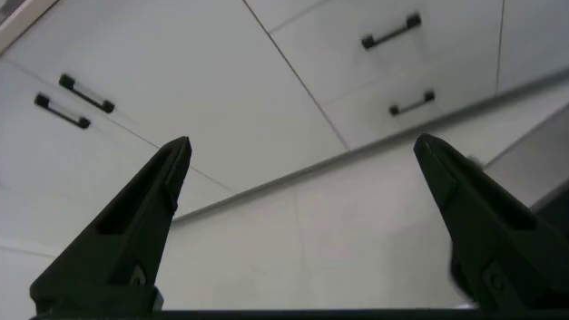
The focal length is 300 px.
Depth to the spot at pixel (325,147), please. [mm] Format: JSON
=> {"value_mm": 766}
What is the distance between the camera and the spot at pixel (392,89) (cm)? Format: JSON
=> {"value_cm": 63}
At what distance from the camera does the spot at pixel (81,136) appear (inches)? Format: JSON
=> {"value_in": 26}
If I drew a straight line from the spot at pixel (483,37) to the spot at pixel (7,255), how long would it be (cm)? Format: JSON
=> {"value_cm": 155}
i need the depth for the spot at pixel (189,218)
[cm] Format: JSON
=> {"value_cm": 114}
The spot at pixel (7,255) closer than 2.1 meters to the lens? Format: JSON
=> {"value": true}
